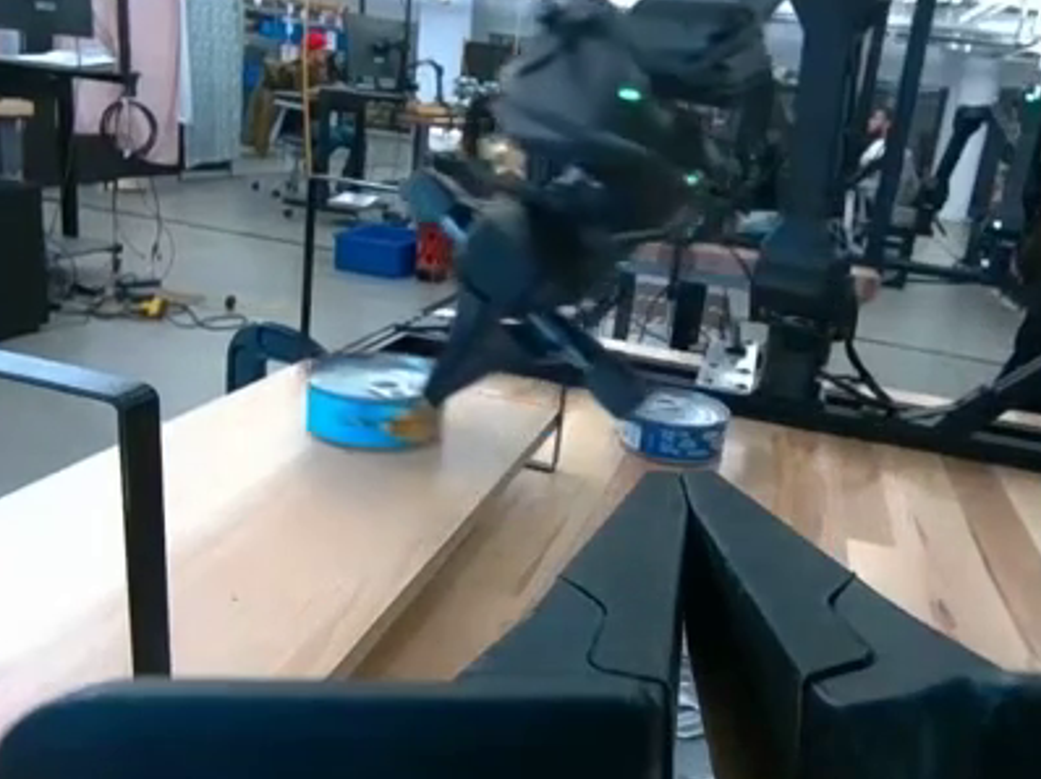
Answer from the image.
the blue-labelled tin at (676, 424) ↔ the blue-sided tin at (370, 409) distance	236 millimetres
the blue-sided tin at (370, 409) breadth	70 millimetres
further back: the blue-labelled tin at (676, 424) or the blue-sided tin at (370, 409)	the blue-labelled tin
